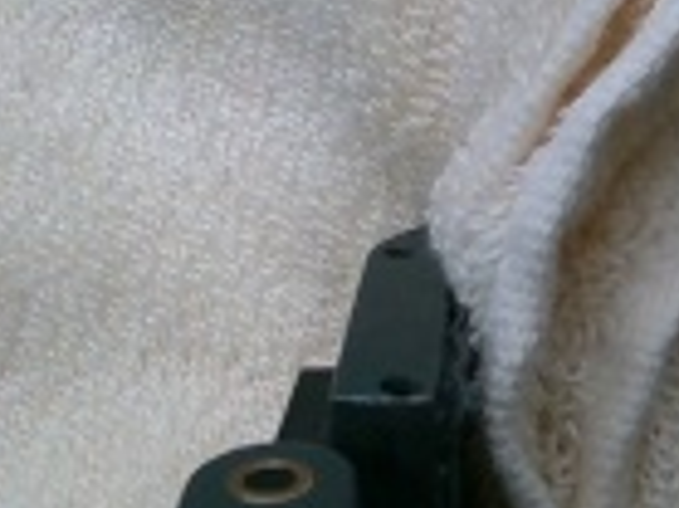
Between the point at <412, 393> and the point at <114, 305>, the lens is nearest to the point at <412, 393>.
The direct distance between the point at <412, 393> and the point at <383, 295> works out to 1.1 cm.
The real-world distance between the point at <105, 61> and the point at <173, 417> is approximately 3.9 cm.
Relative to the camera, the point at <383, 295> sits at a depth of 8.3 cm.
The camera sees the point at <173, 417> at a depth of 11.0 cm.
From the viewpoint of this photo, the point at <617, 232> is 7.8 cm away.
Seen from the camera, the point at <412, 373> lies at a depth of 7.5 cm.
